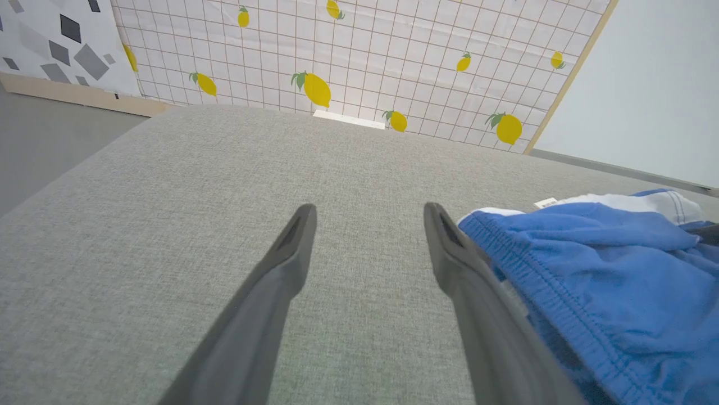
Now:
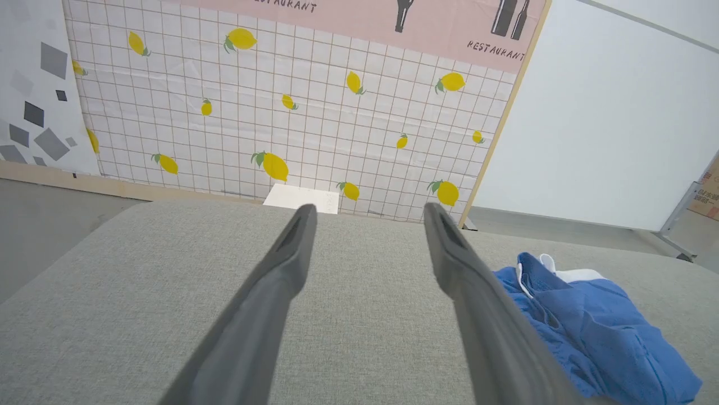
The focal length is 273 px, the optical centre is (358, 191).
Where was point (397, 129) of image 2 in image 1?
[460, 47]
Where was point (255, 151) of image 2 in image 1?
[296, 70]
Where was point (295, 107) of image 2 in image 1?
[341, 16]
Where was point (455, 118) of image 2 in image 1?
[534, 35]
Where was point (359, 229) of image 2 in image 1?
[426, 146]
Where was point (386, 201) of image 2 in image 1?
[436, 135]
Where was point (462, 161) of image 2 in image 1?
[532, 90]
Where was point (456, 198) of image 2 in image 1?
[518, 136]
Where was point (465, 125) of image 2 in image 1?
[544, 44]
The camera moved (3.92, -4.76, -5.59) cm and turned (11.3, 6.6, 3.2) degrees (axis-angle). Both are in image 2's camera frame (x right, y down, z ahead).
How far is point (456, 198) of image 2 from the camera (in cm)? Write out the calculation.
In image 1: (518, 136)
Lens distortion: small
With the camera's turn undone = (518, 136) rotated by (-11.3, -6.6, -3.2) degrees = (474, 185)
Disparity in x = 474 - 456 = 18 px
Pixels from centre = 474 - 358 = 116 px
Depth = (focal length · move right - pixels from centre · move ahead) / disparity = (273 · 3.92 - 116 · (-5.59)) / 18 = (1070.16 - (-648.44)) / 18 = 1718.6 / 18 = 95.5 cm
